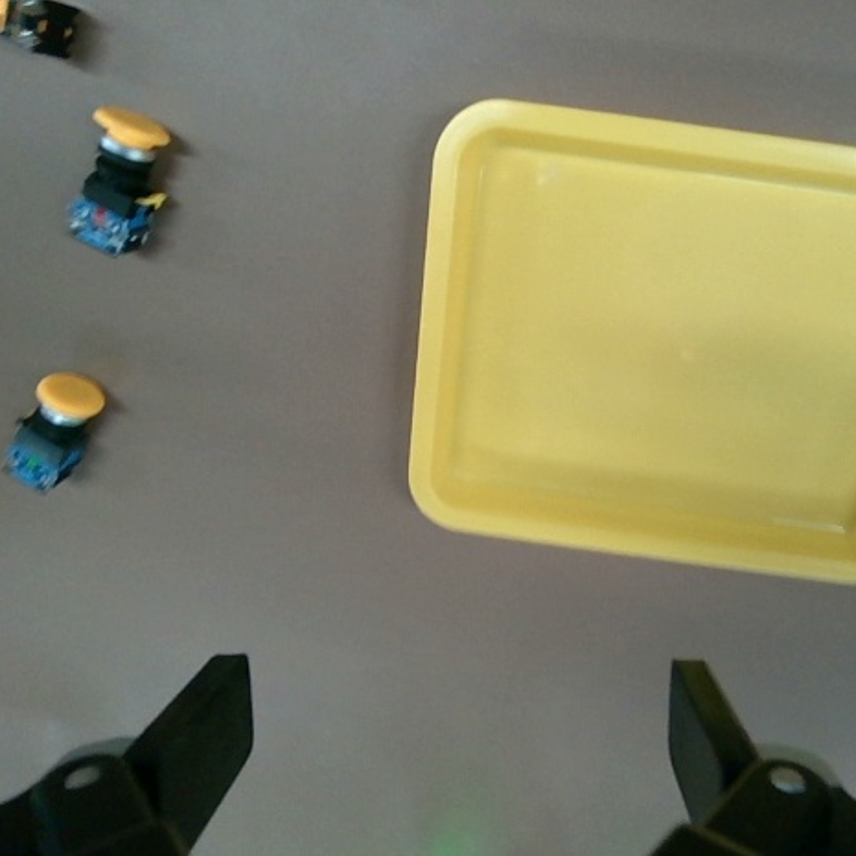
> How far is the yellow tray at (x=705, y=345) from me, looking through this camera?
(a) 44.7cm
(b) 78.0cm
(a) 44.7cm
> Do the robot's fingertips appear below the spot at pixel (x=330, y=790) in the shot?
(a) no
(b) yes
(a) no
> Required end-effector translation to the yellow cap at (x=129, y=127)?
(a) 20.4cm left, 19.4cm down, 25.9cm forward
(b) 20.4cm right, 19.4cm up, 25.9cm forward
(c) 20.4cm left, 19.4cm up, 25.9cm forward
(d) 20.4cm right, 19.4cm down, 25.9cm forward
(c) 20.4cm left, 19.4cm up, 25.9cm forward
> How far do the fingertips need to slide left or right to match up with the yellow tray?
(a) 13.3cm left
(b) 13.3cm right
(b) 13.3cm right
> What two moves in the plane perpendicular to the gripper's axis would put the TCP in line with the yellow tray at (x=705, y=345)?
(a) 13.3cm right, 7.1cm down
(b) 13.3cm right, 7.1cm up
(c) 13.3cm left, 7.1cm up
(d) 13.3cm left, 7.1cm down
(b) 13.3cm right, 7.1cm up
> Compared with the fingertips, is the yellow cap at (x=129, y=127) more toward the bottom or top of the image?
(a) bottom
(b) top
(b) top
